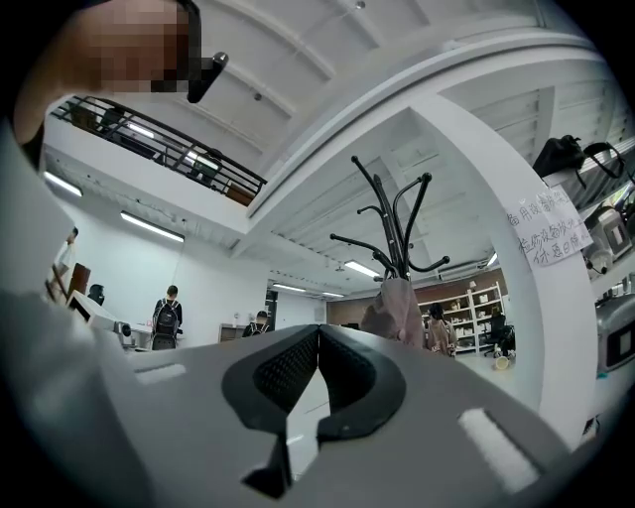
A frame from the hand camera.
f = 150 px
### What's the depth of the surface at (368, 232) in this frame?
Approximately 92.8 in.

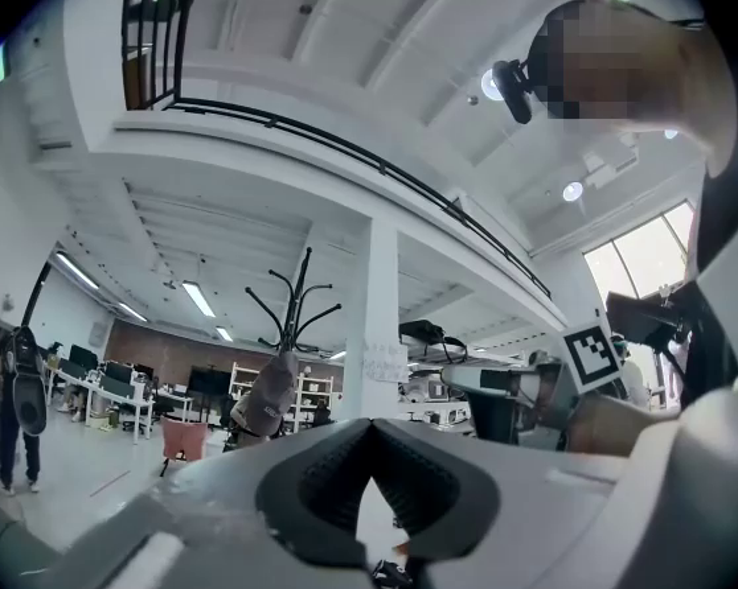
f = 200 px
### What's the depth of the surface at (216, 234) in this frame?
Approximately 69.1 in.

